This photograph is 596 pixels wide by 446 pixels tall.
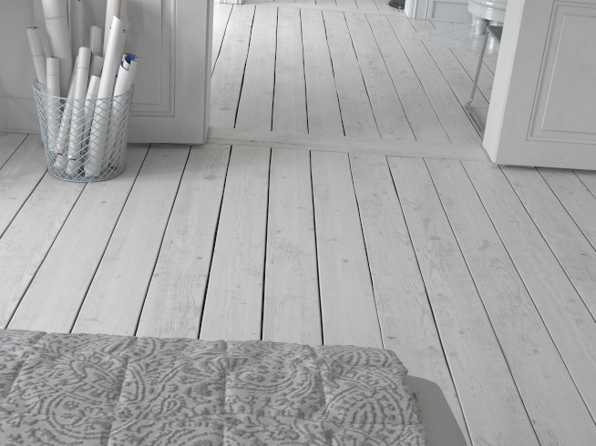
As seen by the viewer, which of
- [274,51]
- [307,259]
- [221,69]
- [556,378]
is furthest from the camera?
[274,51]

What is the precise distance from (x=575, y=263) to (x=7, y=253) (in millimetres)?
1923

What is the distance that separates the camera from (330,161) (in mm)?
3532

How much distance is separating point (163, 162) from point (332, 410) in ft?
7.79

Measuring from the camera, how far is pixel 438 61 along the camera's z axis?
17.1 ft

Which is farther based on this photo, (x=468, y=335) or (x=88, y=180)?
(x=88, y=180)

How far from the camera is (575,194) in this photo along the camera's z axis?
3407 mm

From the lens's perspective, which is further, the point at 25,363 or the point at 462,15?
the point at 462,15

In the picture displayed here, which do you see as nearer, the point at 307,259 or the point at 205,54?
the point at 307,259

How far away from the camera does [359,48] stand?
17.5ft

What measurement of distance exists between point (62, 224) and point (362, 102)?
1988 millimetres

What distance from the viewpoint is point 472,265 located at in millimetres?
2782

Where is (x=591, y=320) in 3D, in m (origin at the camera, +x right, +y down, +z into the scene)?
(0.92, 0.31, 2.51)

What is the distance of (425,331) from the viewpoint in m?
2.40

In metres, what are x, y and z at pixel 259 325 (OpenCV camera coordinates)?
(-0.11, 0.30, 2.38)

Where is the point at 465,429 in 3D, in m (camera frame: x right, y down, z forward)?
(0.42, 0.51, 2.03)

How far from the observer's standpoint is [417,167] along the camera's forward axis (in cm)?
355

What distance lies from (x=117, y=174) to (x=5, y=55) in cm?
74

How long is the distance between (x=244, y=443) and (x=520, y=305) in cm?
169

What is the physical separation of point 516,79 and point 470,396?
5.68ft

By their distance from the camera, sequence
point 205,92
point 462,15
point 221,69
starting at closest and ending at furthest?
1. point 205,92
2. point 221,69
3. point 462,15

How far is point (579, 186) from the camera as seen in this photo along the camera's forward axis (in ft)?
11.5

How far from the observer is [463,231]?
3.01m
